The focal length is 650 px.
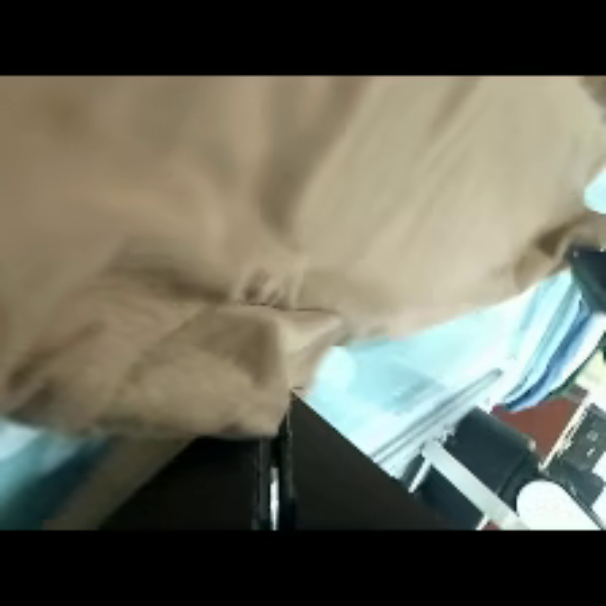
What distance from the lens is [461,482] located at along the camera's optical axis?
0.624m

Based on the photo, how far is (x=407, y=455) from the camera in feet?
1.987

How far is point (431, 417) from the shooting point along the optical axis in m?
0.596

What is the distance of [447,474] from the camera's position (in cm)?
62.8

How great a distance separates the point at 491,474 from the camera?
649 millimetres

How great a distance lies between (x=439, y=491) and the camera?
0.685 m

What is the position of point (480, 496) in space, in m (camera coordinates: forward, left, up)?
(0.615, -0.187, -0.173)

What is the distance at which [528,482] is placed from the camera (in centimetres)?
64.5

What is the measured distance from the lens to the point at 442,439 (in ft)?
2.188

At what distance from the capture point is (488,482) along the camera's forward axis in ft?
2.120
